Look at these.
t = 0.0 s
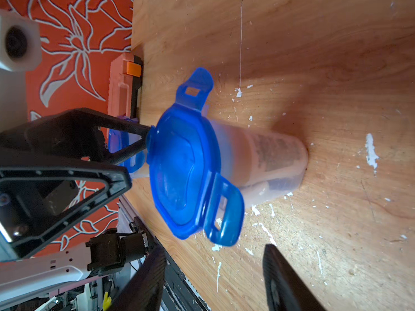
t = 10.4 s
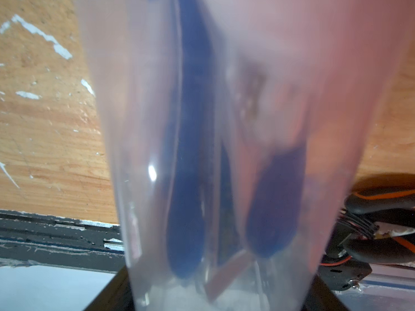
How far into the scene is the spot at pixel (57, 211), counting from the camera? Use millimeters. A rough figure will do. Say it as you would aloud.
two hundred twelve millimetres
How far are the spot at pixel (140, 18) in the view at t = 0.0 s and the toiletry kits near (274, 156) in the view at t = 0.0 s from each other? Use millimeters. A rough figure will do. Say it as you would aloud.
six hundred sixty-six millimetres
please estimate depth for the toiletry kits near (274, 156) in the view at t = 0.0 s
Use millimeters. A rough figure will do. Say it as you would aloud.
one hundred sixty-one millimetres
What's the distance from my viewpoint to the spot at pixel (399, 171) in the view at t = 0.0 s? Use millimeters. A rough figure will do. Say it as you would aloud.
one hundred forty-five millimetres
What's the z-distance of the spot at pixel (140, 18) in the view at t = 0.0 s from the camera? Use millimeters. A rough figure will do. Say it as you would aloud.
six hundred three millimetres
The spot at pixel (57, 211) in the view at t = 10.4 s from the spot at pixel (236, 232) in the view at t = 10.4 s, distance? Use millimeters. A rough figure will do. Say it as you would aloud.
one hundred ninety-seven millimetres
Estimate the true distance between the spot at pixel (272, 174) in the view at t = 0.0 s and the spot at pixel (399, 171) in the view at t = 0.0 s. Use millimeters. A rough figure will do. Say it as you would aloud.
one hundred millimetres
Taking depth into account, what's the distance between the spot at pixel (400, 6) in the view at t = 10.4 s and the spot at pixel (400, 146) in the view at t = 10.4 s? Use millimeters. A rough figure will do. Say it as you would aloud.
ninety-one millimetres
